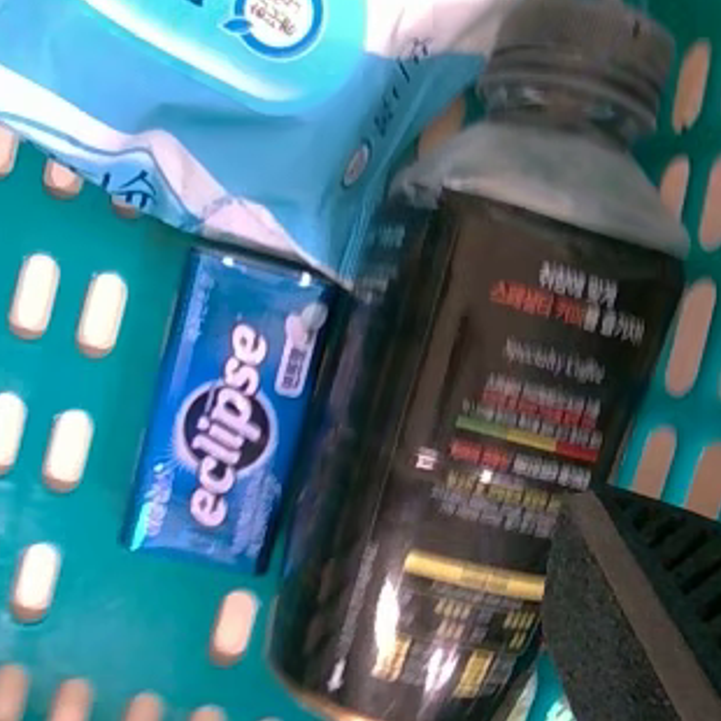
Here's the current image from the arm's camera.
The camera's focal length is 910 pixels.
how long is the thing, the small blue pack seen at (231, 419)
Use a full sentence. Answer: The estimate for the length of the small blue pack seen at (231, 419) is 75 mm.
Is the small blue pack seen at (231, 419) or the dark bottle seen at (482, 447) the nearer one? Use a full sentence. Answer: Checking the small blue pack seen at (231, 419) against the dark bottle seen at (482, 447), the one with less depth is the dark bottle.
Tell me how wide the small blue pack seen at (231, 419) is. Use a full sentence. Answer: Edge to edge, the small blue pack seen at (231, 419) spans 37 mm.
